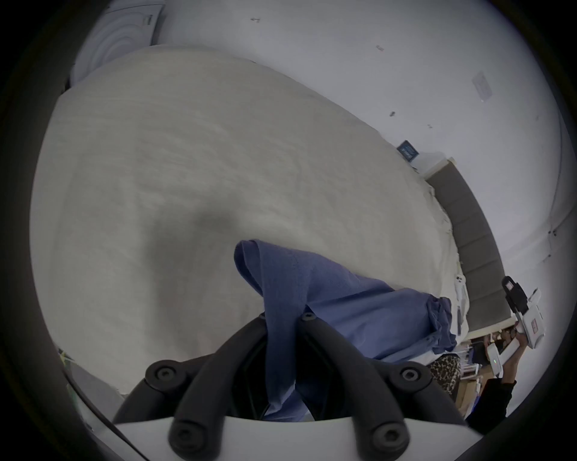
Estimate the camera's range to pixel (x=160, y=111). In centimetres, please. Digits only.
19.9
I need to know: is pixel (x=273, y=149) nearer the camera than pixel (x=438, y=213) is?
yes
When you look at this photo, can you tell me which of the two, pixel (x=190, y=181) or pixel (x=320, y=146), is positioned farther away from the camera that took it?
pixel (x=320, y=146)
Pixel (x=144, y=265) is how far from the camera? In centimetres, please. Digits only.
12.7
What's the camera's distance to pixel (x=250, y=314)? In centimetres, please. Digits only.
16.0
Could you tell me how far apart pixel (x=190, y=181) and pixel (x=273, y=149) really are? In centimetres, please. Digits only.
15.9
